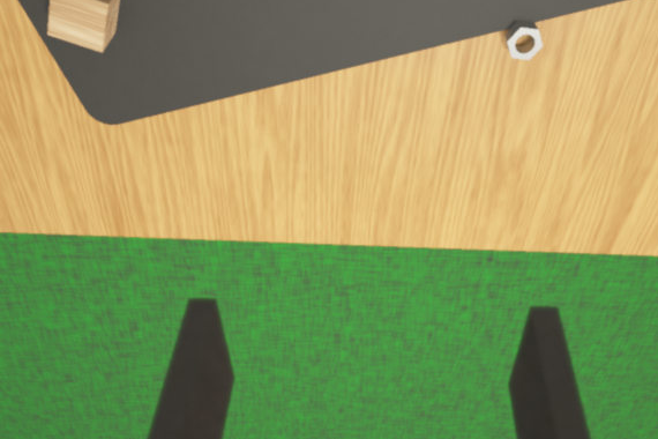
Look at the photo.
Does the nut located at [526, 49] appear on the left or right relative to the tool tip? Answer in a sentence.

Relative to my fingers, the nut located at [526, 49] is on my right.

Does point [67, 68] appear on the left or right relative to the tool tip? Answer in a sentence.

Relative to my fingers, point [67, 68] is on my left.

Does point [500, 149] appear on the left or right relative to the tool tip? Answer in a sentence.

Relative to my fingers, point [500, 149] is on my right.

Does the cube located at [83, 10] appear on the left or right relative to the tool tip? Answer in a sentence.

Relative to my fingers, the cube located at [83, 10] is on my left.

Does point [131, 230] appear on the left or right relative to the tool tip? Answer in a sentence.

Relative to my fingers, point [131, 230] is on my left.

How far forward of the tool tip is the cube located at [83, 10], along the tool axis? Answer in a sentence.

Ignoring sideways offset, the cube located at [83, 10] is ahead of the fingertips along the gripper's axis by 0.274 meters.

